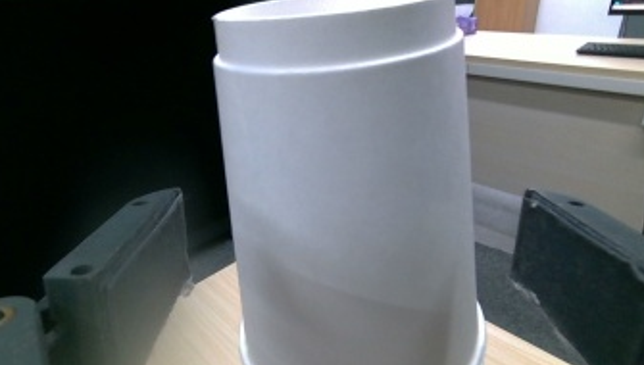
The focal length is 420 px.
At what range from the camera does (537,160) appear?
1.512 metres

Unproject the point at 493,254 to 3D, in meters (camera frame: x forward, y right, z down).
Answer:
(1.774, 0.722, 0.304)

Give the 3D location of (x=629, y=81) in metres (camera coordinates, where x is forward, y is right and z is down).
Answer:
(1.212, 0.884, -0.290)

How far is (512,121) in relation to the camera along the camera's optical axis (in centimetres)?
152.7

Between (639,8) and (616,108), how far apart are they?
1.547 feet

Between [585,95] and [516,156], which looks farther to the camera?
[516,156]

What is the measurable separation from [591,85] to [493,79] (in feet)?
1.041

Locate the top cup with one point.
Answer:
[348, 193]

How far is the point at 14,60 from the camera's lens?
3.211 ft

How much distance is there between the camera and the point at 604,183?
1380 mm

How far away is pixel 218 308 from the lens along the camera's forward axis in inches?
21.86

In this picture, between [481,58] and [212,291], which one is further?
[481,58]

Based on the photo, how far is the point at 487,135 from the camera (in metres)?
1.614

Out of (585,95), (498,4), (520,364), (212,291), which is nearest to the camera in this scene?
(520,364)

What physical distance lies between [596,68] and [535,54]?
25.8cm

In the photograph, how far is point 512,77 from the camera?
1462 mm

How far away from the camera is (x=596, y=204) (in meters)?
1.427

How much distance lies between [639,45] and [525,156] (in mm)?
504
